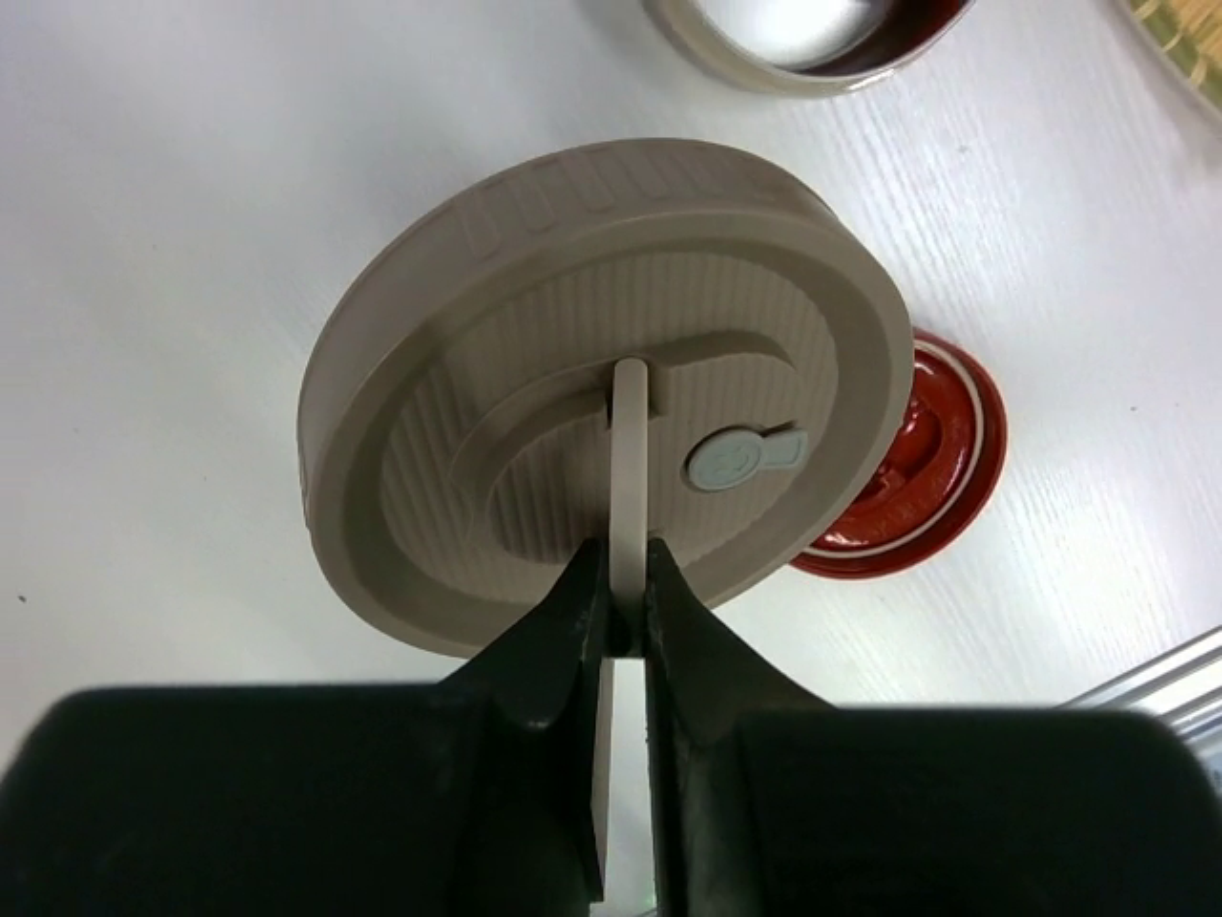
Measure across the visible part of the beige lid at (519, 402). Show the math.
True span ≈ 10.5 cm
Endpoints: (298, 448), (908, 323)
Span in the image = √((908 - 298)² + (448 - 323)²) = 623 px
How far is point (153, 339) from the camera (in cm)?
28.8
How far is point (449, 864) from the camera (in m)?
0.031
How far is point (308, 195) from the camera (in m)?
0.272
